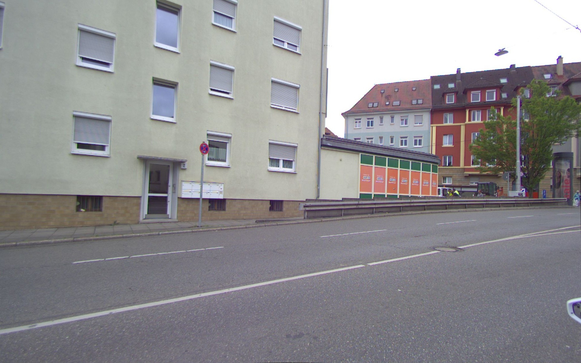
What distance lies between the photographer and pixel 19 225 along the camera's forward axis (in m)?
9.36

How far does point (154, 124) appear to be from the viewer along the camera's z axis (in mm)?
11416

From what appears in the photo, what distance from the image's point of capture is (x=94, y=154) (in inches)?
409

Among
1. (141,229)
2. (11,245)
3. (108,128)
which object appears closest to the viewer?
(11,245)

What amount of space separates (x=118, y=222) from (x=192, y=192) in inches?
110

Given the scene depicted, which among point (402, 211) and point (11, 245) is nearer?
point (11, 245)

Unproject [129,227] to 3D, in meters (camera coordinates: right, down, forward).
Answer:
(-5.31, 1.37, 9.67)

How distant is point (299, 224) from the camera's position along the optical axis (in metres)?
11.3

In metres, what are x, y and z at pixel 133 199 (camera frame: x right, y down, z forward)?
(-5.92, 0.55, 11.07)

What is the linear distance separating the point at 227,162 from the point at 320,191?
5.35m

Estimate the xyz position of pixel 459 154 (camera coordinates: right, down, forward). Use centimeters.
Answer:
(2616, -438, 4671)

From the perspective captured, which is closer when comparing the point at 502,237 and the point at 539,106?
the point at 502,237

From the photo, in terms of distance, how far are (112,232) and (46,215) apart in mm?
2816

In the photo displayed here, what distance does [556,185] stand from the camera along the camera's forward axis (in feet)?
91.0

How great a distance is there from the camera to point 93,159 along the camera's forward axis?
10367mm

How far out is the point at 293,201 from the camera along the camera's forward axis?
14.9 meters

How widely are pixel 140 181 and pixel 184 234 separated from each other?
3.65m

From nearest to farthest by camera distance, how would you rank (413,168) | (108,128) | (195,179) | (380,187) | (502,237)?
1. (502,237)
2. (108,128)
3. (195,179)
4. (380,187)
5. (413,168)

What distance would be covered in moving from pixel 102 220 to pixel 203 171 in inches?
156

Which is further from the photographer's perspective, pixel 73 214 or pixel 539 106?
pixel 539 106

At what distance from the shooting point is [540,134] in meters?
25.8

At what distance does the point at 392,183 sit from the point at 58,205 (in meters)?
16.8

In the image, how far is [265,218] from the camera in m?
12.0
